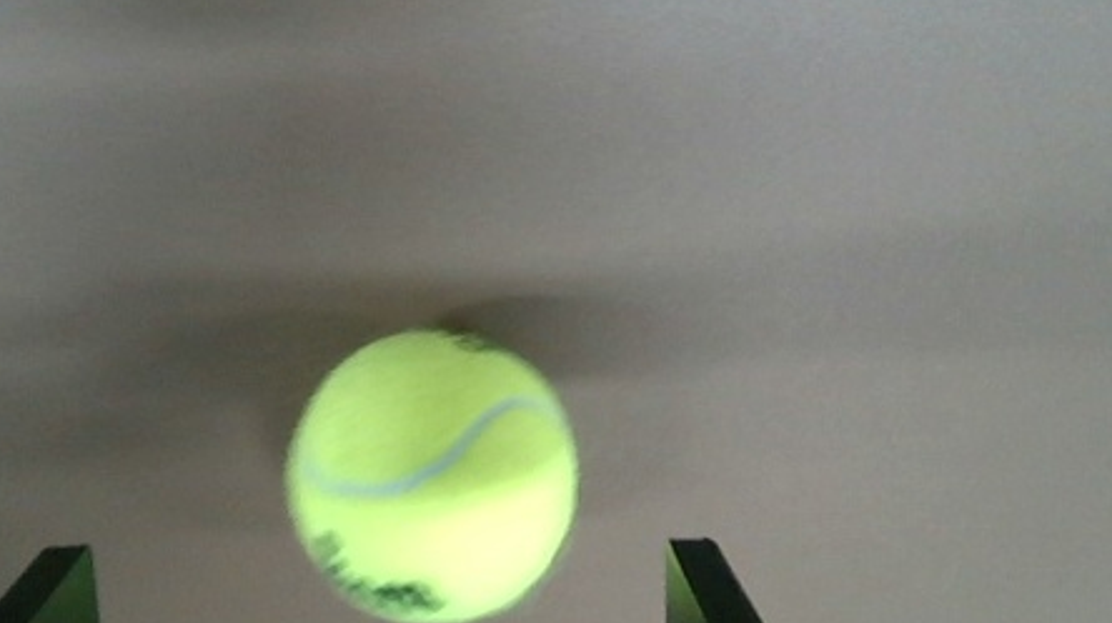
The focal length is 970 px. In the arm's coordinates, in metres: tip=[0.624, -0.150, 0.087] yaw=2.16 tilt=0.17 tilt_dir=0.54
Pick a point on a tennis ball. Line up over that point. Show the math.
Tennis ball: at (432, 476)
Spot straight below the gripper: (395, 430)
Gap right in the image ≈ 0.007 m
Gap up in the image ≈ -0.007 m
Image right, in the arm's axes = (cos(yaw), sin(yaw)) = (cos(2.16), sin(2.16)) = (-0.556, 0.831)
Image up, in the arm's axes = (-sin(yaw), cos(yaw)) = (-0.831, -0.556)
Move = gap right × image right + gap up × image up = 0.007 × (-0.556, 0.831) + (-0.007) × (-0.831, -0.556) = (0.002, 0.010) m
Goal = tip + move = (0.624, -0.150) + (0.002, 0.010) = (0.626, -0.140) m
Distance to move = √(0.002² + 0.010²) = 0.010 m
Already lined up (within 0.02 m)? 0.010 < 0.02, so yes
